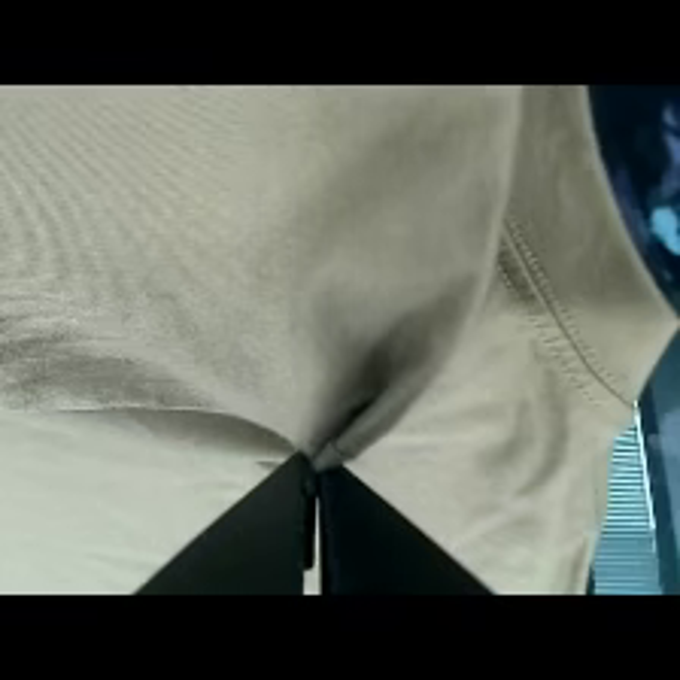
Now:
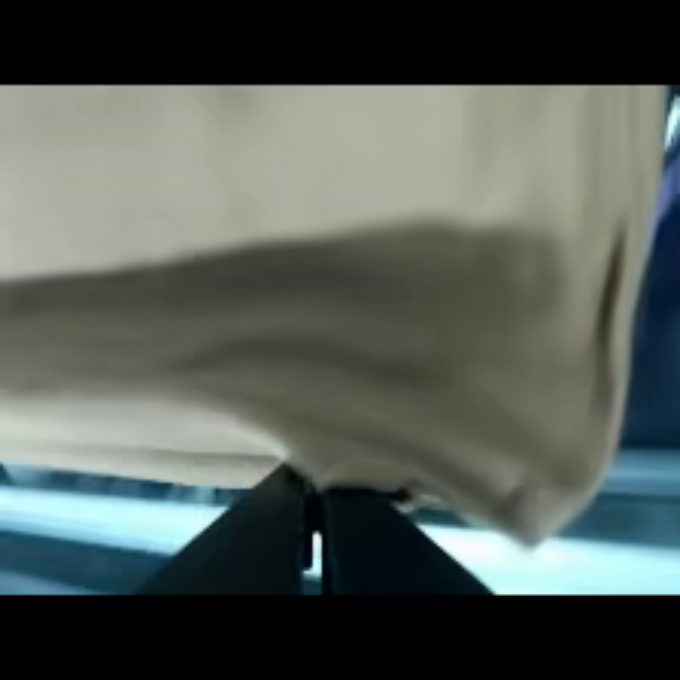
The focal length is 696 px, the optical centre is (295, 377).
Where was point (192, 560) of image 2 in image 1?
on the gripper
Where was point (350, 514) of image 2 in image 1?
on the gripper
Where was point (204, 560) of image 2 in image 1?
on the gripper
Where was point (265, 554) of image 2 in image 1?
on the gripper
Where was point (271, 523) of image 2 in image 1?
on the gripper
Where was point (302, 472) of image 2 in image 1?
on the gripper
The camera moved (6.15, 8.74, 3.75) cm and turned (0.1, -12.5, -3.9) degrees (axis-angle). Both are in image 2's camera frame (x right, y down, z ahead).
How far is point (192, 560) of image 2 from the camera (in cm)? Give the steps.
Match in image 1: it moves with the camera, so can't triangulate
Depth by eye: about 12.8 cm
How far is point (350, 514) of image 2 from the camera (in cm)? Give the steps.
Match in image 1: it moves with the camera, so can't triangulate
Depth by eye: about 15.0 cm
